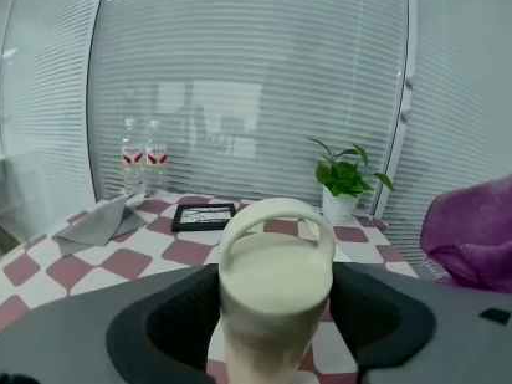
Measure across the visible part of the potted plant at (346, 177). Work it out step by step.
Physical size ≈ 11.8 cm
Opposite edges: (319, 182), (364, 175)
Size in the image = sqrt((364 - 319)^2 + (182 - 175)^2) = 46 px
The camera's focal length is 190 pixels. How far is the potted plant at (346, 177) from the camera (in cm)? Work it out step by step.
Depth = focal length * physical size / size in the image = 190 * 11.8 / 46 = 48.7 cm
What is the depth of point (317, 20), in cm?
46.2
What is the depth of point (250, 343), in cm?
7.5
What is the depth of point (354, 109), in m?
0.54
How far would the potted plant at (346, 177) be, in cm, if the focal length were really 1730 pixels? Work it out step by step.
Depth = focal length * physical size / size in the image = 1730 * 11.8 / 46 = 443.8 cm
